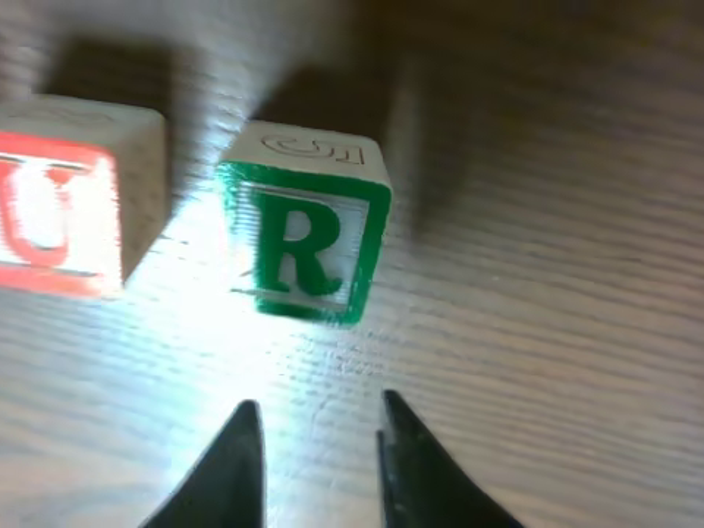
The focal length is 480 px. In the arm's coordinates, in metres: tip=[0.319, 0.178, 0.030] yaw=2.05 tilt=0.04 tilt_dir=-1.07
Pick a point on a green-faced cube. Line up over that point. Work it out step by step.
Green-faced cube: pixel (304, 176)
Going straight down, the gripper lands at: (314, 331)
Offset right in the image ≈ -0.001 m
Offset up in the image ≈ 0.052 m
Image right, in the arm's axes = (cos(yaw), sin(yaw)) = (cos(2.05), sin(2.05)) = (-0.461, 0.887)
Image up, in the arm's axes = (-sin(yaw), cos(yaw)) = (-0.887, -0.461)
Move = offset right · image right + offset up · image up = -0.001 · (-0.461, 0.887) + 0.052 · (-0.887, -0.461) = (-0.046, -0.025) m
New position = tip + move = (0.319, 0.178) + (-0.046, -0.025) = (0.273, 0.153) m
Distance to move = √((-0.046)² + (-0.025)²) = 0.052 m
Lined up before moving (within 0.02 m)? 0.052 ≥ 0.02, so no
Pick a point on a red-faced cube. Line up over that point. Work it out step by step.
Red-faced cube: pixel (50, 160)
Going straight down, the gripper lands at: (314, 331)
Offset right in the image ≈ -0.043 m
Offset up in the image ≈ 0.053 m
Image right, in the arm's axes = (cos(yaw), sin(yaw)) = (cos(2.05), sin(2.05)) = (-0.461, 0.887)
Image up, in the arm's axes = (-sin(yaw), cos(yaw)) = (-0.887, -0.461)
Move = offset right · image right + offset up · image up = -0.043 · (-0.461, 0.887) + 0.053 · (-0.887, -0.461) = (-0.027, -0.063) m
New position = tip + move = (0.319, 0.178) + (-0.027, -0.063) = (0.292, 0.115) m
Distance to move = √((-0.027)² + (-0.063)²) = 0.069 m
Lined up before moving (within 0.02 m)? 0.069 ≥ 0.02, so no
